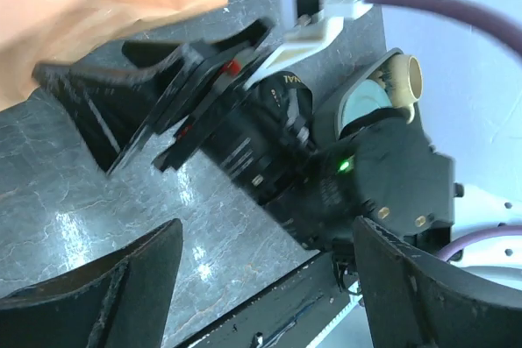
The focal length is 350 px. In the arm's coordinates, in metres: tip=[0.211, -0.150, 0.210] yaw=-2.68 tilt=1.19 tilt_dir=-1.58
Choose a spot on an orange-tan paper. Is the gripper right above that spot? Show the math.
Orange-tan paper: pixel (56, 15)
Spot straight below the gripper: (86, 219)
Error right in the picture ≈ -0.045 m
Error up in the picture ≈ 0.139 m
Picture right, in the arm's axes = (cos(yaw), sin(yaw)) = (cos(-2.68), sin(-2.68)) = (-0.895, -0.445)
Picture up, in the arm's axes = (-sin(yaw), cos(yaw)) = (0.445, -0.895)
Move = error right × picture right + error up × picture up = -0.045 × (-0.895, -0.445) + 0.139 × (0.445, -0.895) = (0.102, -0.104) m
New position = tip + move = (0.211, -0.150) + (0.102, -0.104) = (0.313, -0.254) m
Length of the move = √(0.102² + (-0.104)²) = 0.146 m
Lined up (within 0.02 m)? 0.146 ≥ 0.02, so no
